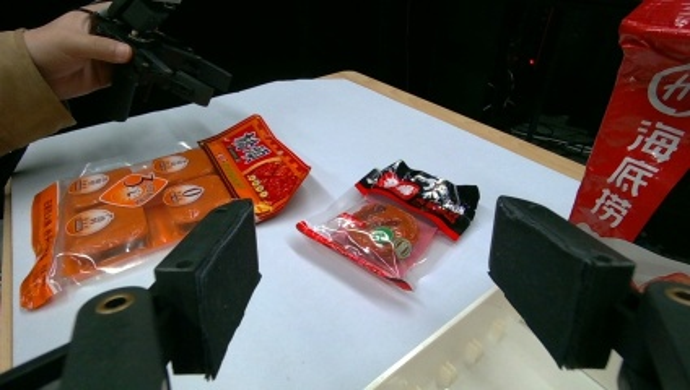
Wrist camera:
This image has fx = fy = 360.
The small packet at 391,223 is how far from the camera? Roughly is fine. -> 31 cm.
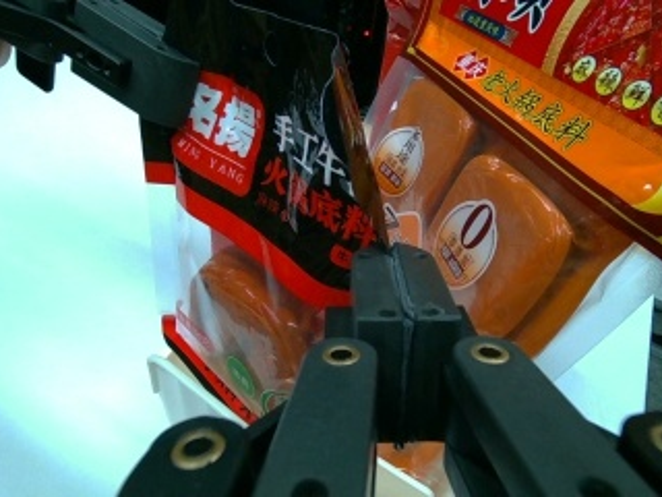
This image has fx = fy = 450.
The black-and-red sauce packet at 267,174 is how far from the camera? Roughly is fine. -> 13 cm.
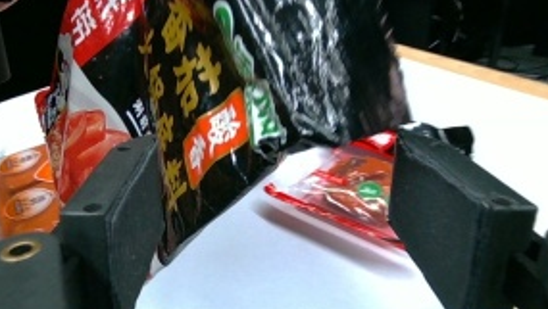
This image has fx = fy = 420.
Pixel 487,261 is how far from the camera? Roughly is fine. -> 8 cm.
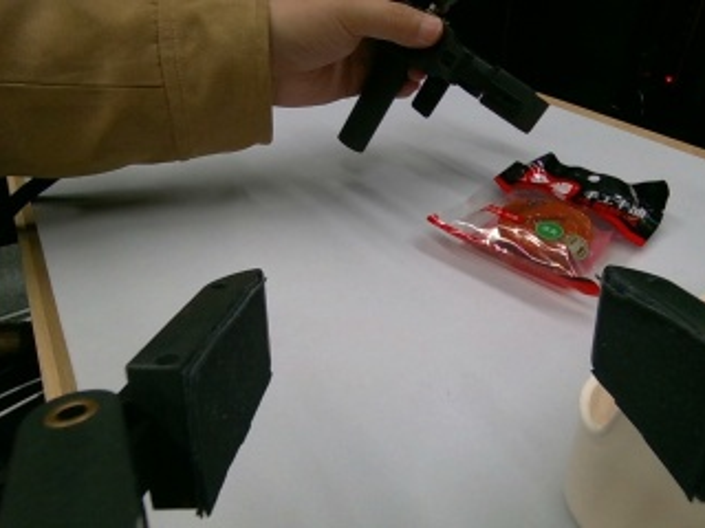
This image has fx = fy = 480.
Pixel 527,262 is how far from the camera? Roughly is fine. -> 28 cm.
